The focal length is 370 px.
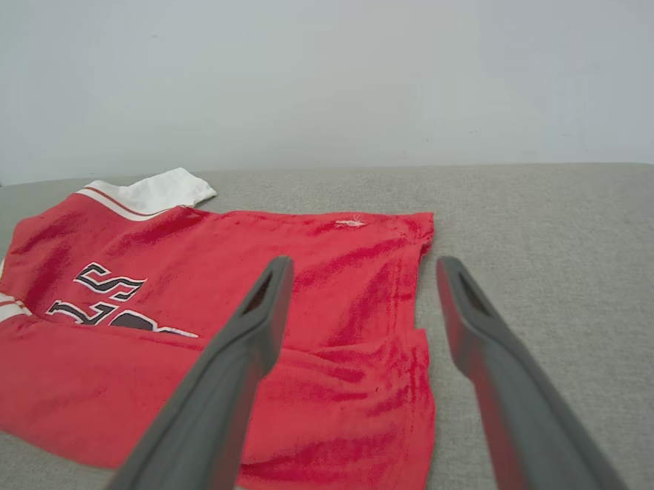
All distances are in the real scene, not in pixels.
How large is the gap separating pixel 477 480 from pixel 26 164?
3.383 feet

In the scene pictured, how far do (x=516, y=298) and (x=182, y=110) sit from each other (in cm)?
62.3

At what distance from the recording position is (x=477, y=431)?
0.183 m

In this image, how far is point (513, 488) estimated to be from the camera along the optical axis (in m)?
0.059

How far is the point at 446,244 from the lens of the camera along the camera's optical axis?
0.299 meters

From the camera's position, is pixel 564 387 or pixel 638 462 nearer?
pixel 638 462

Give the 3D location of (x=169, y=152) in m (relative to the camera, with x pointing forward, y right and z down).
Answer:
(0.715, -0.293, -0.175)

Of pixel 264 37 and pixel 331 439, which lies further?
pixel 264 37

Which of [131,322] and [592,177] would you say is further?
[592,177]

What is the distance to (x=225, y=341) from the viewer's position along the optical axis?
7.8cm

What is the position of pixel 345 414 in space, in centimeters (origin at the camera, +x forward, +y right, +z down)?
(19.6, 1.0, 9.1)

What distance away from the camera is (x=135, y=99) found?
0.666 metres

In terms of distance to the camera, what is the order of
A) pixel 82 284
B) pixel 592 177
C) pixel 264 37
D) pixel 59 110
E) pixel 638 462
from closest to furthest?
1. pixel 638 462
2. pixel 82 284
3. pixel 592 177
4. pixel 264 37
5. pixel 59 110

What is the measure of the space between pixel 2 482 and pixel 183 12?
23.42 inches

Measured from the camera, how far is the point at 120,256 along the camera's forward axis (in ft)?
1.130

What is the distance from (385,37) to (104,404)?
526mm

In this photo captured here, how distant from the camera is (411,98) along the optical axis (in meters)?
0.547

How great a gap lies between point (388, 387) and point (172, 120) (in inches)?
25.10

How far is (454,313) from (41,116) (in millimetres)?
919

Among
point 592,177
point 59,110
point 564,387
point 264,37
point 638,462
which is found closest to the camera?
point 638,462

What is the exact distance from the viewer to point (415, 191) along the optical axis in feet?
1.263

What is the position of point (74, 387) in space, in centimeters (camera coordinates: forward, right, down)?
(23.3, -15.4, 8.7)

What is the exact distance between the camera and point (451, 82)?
0.520m
